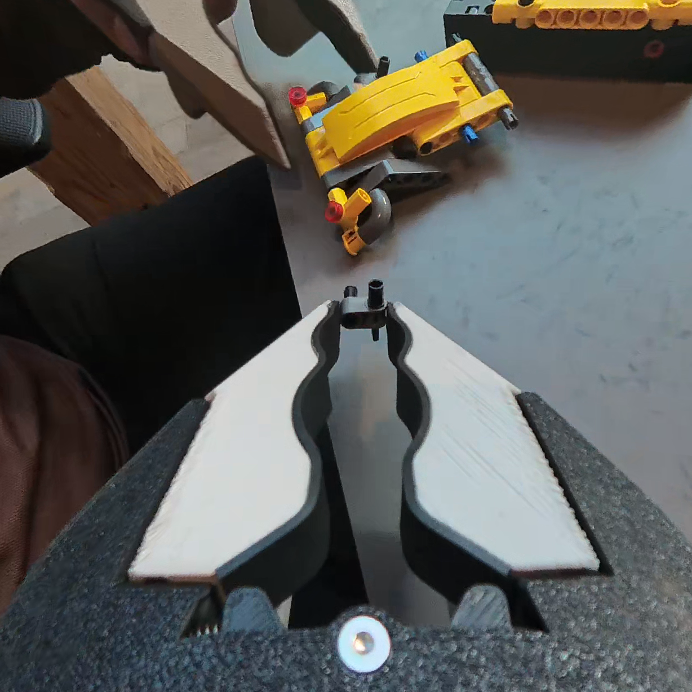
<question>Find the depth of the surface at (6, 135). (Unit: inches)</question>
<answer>Maybe 13.4 in.</answer>
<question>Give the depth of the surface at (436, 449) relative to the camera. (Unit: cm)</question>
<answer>8.2 cm, roughly.</answer>
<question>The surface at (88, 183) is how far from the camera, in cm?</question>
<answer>Roughly 92.8 cm from the viewpoint.</answer>
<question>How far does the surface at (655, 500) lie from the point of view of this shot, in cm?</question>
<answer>Maybe 12.3 cm.</answer>
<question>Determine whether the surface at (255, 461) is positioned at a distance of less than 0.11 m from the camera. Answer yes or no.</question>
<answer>yes</answer>
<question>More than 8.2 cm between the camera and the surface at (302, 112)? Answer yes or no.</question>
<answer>yes</answer>
